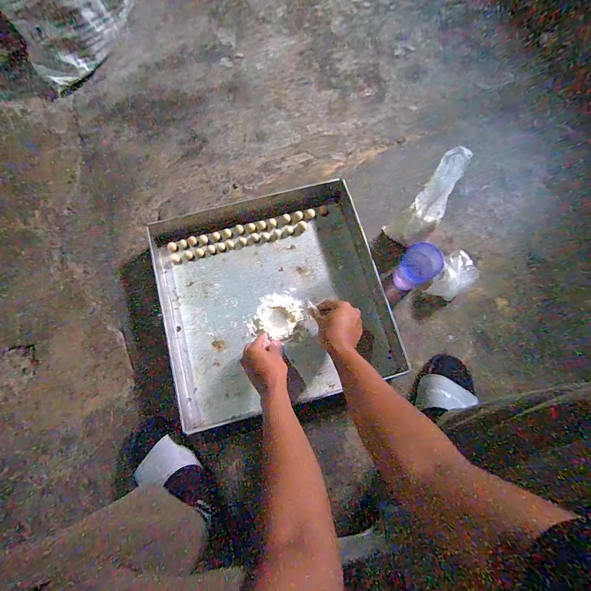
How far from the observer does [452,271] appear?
0.700 meters

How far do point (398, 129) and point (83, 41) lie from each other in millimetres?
811

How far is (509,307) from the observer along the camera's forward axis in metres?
0.727

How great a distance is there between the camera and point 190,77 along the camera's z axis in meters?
0.887

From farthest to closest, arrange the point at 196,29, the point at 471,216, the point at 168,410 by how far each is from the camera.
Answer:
the point at 196,29 > the point at 471,216 > the point at 168,410

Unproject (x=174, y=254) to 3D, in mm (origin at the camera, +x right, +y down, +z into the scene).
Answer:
(-277, -93, 733)

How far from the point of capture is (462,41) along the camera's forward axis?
3.113ft

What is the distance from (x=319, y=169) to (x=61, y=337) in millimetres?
712

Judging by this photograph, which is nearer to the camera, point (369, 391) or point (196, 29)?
point (369, 391)

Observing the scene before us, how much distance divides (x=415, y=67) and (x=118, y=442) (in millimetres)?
1176

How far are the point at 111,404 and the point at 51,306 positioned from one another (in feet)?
0.889

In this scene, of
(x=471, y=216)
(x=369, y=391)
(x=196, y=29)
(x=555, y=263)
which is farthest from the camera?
(x=196, y=29)

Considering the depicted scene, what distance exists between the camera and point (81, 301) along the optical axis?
2.325 feet

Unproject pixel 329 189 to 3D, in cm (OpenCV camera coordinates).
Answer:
(7.4, -23.9, 75.7)

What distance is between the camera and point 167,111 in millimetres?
856

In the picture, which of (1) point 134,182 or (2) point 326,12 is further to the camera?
(2) point 326,12

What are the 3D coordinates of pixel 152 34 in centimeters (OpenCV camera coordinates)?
(-39.9, -72.0, 92.2)

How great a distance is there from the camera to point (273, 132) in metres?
0.840

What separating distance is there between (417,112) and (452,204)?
28.1 cm

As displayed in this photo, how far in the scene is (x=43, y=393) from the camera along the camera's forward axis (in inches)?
25.77

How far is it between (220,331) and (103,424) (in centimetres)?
30.8

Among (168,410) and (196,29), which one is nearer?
(168,410)

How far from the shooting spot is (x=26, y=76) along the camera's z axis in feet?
2.722
